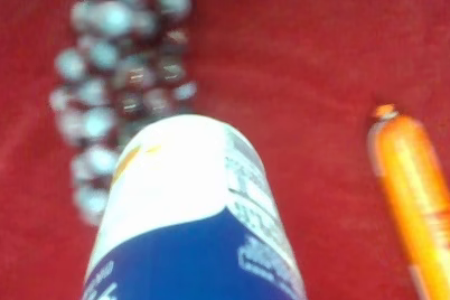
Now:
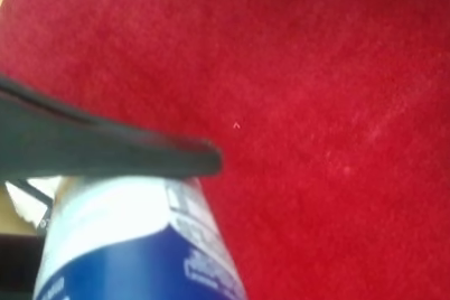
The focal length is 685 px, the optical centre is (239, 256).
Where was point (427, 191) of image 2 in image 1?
[62, 216]
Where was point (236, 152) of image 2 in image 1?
out of view
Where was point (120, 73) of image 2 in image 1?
out of view
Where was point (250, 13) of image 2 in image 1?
out of view
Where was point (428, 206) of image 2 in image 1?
[67, 230]
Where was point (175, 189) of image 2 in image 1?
moved
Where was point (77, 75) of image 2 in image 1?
out of view
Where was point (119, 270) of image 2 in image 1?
moved
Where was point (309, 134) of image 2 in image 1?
out of view
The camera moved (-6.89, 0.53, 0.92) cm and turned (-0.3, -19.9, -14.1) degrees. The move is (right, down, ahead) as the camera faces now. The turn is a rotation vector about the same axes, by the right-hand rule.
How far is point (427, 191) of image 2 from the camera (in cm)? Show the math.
Same point in image 1: (62, 216)
Lens distortion: small
Without the rotation = (62, 216) rotated by (0.3, 19.9, 14.1) degrees = (317, 201)
Shift in x = 317 - 427 = -110 px
Pixels from centre = 317 - 239 = 78 px
Depth = (focal length · move right - pixels from centre · move ahead) / shift = (685 · (-6.89) - 78 · 0.92) / (-110) = (-4719.65 - 71.76) / (-110) = -4791.41 / (-110) = 43.6 cm
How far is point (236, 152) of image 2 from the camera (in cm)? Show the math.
Same point in image 1: out of view, so can't triangulate
Depth by eye ≈ 53.4 cm
